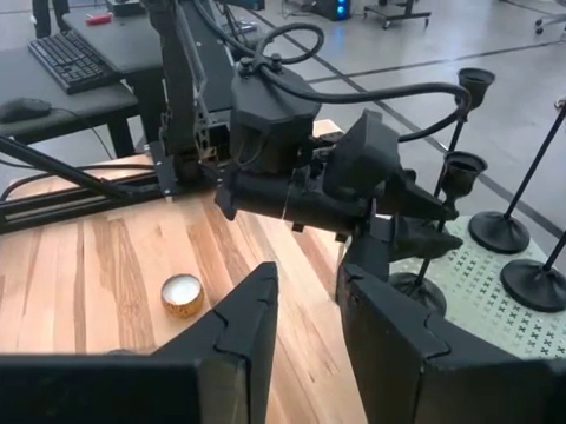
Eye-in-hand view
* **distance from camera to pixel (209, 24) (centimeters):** 40
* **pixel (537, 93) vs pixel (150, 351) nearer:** pixel (150, 351)
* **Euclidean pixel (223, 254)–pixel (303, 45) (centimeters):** 410
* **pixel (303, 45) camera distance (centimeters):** 426
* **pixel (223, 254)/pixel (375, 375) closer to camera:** pixel (375, 375)
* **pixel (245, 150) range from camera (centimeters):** 31
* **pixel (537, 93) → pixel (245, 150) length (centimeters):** 380
